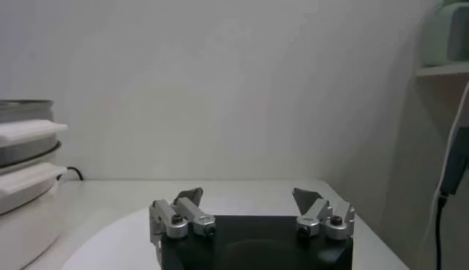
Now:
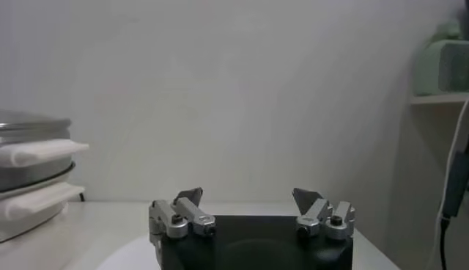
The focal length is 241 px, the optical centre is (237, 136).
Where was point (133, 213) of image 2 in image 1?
[128, 191]
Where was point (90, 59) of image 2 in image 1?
[77, 36]
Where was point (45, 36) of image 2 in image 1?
[29, 12]
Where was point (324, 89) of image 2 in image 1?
[322, 62]
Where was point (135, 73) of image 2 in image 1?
[124, 49]
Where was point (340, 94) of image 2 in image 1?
[339, 67]
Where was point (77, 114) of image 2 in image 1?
[69, 94]
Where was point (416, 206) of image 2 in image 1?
[417, 183]
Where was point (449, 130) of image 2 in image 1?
[458, 104]
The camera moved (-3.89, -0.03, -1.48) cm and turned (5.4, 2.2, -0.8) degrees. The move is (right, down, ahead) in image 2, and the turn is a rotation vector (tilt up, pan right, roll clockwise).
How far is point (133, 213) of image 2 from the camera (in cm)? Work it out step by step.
In image 1: (128, 191)
Lens distortion: small
Without the rotation = (128, 191) rotated by (-5.4, -2.2, 0.8) degrees = (113, 215)
Parallax in x = 113 - 133 = -20 px
Pixels from centre = 113 - 237 = -124 px
Depth = (focal length × move right - pixels from centre × move ahead) / parallax = (241 × (-3.89) - (-124) × (-1.48)) / (-20) = (-937.49 - 183.52) / (-20) = -1121.01 / (-20) = 56.1 cm
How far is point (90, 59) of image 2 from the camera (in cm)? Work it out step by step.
In image 1: (77, 36)
Lens distortion: small
Without the rotation = (77, 36) rotated by (-5.4, -2.2, 0.8) degrees = (70, 57)
Parallax in x = 70 - 90 = -20 px
Pixels from centre = 70 - 237 = -167 px
Depth = (focal length × move right - pixels from centre × move ahead) / parallax = (241 × (-3.89) - (-167) × (-1.48)) / (-20) = (-937.49 - 247.16) / (-20) = -1184.65 / (-20) = 59.2 cm
